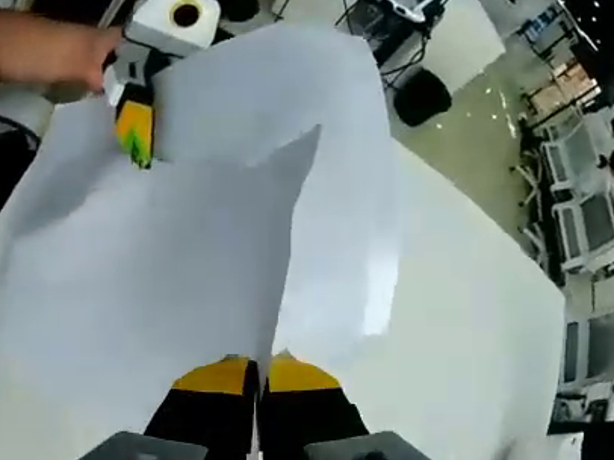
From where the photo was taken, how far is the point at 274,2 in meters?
1.48

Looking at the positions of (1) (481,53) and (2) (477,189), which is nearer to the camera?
(1) (481,53)

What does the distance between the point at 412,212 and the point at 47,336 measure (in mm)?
452

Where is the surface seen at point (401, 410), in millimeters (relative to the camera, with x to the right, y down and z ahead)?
(126, 224, 341)

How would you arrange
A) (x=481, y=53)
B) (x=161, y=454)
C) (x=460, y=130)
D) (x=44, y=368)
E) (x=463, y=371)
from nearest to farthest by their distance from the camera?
(x=161, y=454), (x=44, y=368), (x=463, y=371), (x=481, y=53), (x=460, y=130)

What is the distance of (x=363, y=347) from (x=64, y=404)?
307 mm

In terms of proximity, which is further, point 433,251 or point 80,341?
point 433,251

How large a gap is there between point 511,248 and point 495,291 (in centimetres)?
13.2

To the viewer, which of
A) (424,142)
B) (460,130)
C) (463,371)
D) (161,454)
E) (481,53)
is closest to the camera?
(161,454)

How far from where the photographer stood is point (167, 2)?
0.19 m

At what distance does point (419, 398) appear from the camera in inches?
14.09

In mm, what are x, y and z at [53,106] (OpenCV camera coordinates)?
(-352, -175, 320)

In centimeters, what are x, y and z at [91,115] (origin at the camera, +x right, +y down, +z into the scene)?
(-21.8, -11.8, 25.7)

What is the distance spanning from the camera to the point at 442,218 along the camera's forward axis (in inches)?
18.37

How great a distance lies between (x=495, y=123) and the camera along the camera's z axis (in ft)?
9.11

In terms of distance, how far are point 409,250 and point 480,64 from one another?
5.374 ft

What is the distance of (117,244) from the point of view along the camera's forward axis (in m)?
0.24

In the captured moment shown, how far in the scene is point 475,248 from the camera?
1.621ft

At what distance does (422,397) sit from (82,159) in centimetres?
48.5

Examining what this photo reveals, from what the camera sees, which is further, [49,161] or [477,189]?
[477,189]

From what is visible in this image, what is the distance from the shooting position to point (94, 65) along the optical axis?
234 mm

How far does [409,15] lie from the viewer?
0.37 meters

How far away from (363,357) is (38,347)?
12.83 inches
